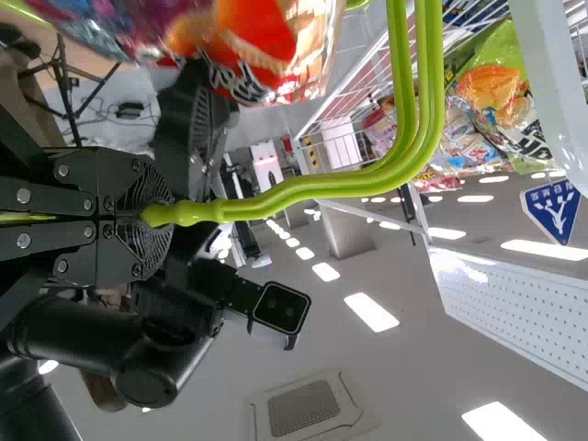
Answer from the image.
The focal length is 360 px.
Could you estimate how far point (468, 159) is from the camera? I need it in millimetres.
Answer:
around 604 mm
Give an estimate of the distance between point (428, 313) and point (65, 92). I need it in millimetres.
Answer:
around 3621 mm
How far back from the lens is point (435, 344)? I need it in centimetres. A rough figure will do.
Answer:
around 319 cm
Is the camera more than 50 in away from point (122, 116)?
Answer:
yes
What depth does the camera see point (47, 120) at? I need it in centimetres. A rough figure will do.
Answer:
around 160 cm
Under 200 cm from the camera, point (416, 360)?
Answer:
no
